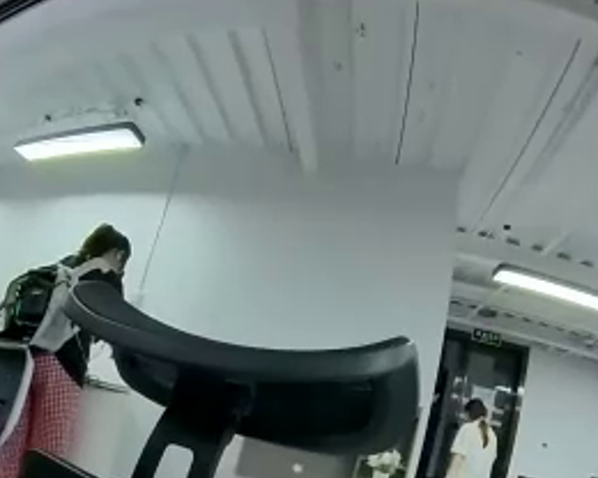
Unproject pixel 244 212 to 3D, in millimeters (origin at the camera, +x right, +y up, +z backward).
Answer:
(-352, 182, -2386)

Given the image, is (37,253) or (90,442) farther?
(37,253)

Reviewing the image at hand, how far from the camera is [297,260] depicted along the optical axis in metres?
2.170

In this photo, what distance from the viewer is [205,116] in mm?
2446

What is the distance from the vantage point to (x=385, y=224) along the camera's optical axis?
224.9 centimetres

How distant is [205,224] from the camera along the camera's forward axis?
2373 millimetres

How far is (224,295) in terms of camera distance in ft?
6.881

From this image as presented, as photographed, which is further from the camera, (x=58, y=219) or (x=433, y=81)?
(x=58, y=219)

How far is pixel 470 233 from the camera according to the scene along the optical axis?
2985mm

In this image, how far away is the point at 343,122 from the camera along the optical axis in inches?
91.42

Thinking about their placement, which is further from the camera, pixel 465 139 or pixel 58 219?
pixel 58 219

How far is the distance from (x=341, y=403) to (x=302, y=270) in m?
1.859

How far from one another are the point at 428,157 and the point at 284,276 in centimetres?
125.0

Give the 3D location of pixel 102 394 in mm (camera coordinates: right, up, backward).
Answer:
(-1011, -745, -1472)

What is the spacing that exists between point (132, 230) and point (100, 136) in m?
0.694

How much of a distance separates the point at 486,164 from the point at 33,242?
3.466m

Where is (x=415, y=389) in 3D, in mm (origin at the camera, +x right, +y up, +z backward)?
(102, -119, -272)

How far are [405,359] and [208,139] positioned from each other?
2.682 meters

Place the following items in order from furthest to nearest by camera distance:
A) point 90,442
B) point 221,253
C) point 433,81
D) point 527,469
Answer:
point 527,469, point 221,253, point 433,81, point 90,442

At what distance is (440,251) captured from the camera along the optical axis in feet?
6.988

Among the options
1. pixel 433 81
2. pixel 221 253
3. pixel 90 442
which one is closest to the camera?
pixel 90 442

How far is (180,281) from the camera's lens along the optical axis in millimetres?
2175

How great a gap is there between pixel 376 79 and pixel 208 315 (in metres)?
1.644
